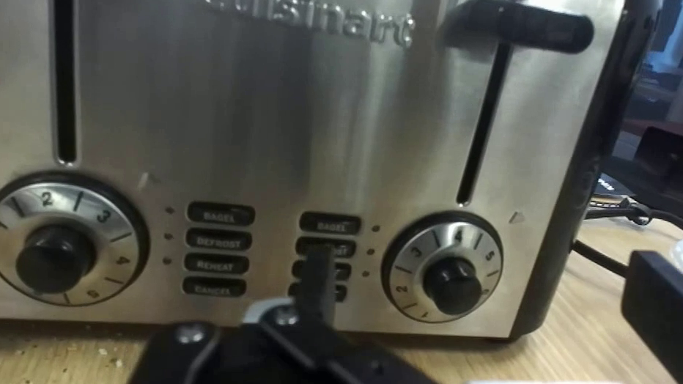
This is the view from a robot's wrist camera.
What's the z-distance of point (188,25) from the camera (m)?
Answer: 0.170 m
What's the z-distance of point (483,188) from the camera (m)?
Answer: 0.207 m
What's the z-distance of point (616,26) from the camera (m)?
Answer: 0.189 m
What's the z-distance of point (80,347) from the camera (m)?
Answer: 0.220 m
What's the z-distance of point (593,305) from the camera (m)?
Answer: 0.309 m
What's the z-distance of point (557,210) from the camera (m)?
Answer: 0.218 m
